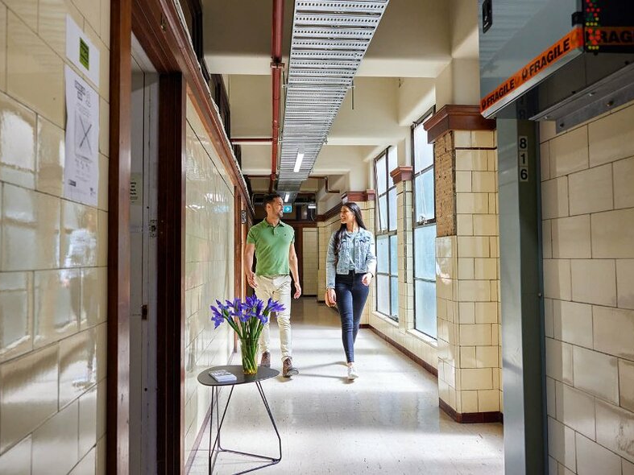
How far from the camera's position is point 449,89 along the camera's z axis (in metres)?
3.68

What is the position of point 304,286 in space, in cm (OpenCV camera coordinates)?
(-40, 162, 1496)

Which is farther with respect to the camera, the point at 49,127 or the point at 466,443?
the point at 466,443

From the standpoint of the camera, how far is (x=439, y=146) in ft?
12.5

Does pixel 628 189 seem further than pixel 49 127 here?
Yes

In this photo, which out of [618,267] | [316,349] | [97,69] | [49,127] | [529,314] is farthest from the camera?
[316,349]

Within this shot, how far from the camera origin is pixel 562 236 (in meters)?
1.62

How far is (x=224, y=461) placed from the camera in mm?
2759

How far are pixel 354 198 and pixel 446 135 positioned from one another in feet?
15.5

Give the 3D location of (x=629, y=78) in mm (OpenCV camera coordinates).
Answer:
(863, -440, 1263)

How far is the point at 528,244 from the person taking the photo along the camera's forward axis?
1719mm

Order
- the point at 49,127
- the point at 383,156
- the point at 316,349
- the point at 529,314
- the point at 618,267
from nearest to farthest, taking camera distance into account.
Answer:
the point at 49,127 < the point at 618,267 < the point at 529,314 < the point at 316,349 < the point at 383,156

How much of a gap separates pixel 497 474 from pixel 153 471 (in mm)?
1887

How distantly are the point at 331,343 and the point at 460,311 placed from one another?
349 cm

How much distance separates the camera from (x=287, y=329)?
4628 mm

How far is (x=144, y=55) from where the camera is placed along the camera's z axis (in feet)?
6.64

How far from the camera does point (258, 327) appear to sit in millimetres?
2732

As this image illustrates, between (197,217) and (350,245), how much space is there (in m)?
2.01

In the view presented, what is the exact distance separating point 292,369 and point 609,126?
3.89 m

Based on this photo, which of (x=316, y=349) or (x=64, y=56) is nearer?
(x=64, y=56)

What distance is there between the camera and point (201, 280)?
10.3 ft

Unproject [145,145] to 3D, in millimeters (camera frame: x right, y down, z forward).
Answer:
(-862, -463, 2250)

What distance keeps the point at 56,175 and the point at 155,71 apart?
4.87 feet
